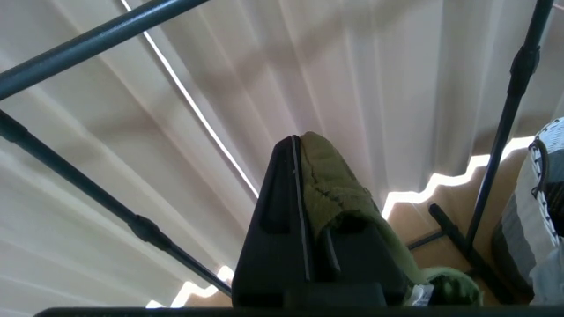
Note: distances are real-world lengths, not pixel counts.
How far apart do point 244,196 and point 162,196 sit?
0.246 metres

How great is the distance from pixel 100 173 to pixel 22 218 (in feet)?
0.877

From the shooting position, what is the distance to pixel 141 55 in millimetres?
572

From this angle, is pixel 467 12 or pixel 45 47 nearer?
pixel 45 47

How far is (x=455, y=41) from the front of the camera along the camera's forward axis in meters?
0.726

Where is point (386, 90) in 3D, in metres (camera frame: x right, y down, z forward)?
(0.297, -0.193, 0.789)

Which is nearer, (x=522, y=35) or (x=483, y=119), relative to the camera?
(x=522, y=35)

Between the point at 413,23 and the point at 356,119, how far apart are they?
274mm

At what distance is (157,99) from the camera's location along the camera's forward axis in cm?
64.7

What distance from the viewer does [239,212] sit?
99.2cm

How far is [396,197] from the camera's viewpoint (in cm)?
117.6

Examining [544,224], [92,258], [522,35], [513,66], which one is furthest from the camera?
[92,258]

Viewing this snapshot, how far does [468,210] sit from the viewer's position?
1.091m

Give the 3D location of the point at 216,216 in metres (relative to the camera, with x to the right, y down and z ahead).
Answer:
(-0.210, 0.189, 0.963)

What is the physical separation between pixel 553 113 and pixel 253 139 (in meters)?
1.123

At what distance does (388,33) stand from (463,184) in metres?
0.797

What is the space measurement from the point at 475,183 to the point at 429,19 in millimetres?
775

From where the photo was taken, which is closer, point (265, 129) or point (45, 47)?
point (45, 47)

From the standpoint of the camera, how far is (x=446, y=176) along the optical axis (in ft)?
3.762

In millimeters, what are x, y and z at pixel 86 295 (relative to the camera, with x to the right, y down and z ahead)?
(-731, 516, 1081)

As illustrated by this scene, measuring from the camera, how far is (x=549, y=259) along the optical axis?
1.862 ft

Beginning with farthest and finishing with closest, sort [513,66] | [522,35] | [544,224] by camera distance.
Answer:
1. [522,35]
2. [544,224]
3. [513,66]

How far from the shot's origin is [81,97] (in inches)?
23.01
